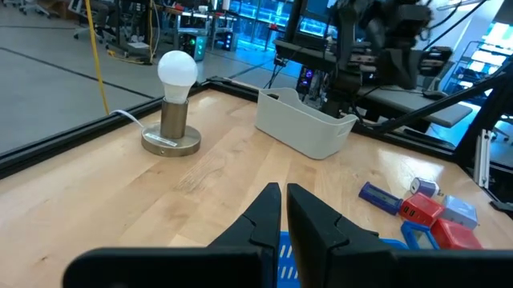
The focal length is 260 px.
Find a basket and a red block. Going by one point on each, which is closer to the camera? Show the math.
Basket: pixel (307, 129), depth ≈ 50.6 cm
Red block: pixel (421, 210), depth ≈ 38.2 cm
Comparison: 38.2 < 50.6
Answer: red block
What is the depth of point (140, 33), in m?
4.00
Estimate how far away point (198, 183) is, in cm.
36.6
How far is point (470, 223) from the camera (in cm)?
39.5
